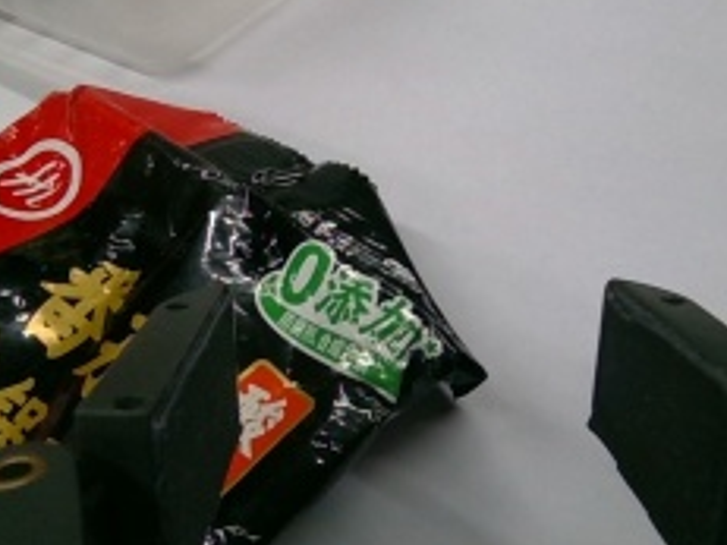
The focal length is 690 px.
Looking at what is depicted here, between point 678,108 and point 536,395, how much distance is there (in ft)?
0.37

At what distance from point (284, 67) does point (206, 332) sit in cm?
18.0

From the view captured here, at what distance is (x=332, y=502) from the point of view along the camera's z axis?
0.14 meters

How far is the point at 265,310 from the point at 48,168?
0.08 m

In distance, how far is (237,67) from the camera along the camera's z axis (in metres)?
0.25

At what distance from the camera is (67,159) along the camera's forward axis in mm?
176

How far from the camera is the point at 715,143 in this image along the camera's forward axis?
0.20 meters

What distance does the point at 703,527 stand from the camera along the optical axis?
0.07 m

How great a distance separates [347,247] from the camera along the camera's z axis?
140 mm

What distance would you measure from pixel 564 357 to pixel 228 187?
0.09 meters

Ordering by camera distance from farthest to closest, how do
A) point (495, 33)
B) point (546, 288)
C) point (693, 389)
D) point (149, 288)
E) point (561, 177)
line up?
1. point (495, 33)
2. point (561, 177)
3. point (546, 288)
4. point (149, 288)
5. point (693, 389)

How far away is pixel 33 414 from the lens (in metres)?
0.13

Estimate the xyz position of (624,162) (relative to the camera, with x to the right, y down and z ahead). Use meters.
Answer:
(0.075, -0.032, 0.196)

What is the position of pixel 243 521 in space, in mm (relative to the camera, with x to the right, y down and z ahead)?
(-19, 40, 110)

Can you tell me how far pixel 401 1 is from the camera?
266 mm

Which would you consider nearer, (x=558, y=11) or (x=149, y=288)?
(x=149, y=288)

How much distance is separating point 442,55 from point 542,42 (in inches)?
1.38

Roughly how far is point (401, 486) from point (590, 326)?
0.195 feet

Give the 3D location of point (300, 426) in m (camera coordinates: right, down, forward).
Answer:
(-0.011, 0.027, 0.119)

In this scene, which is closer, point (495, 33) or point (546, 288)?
point (546, 288)

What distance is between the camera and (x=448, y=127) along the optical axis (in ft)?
0.70

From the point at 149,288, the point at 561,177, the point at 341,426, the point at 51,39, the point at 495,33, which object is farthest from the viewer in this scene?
the point at 51,39
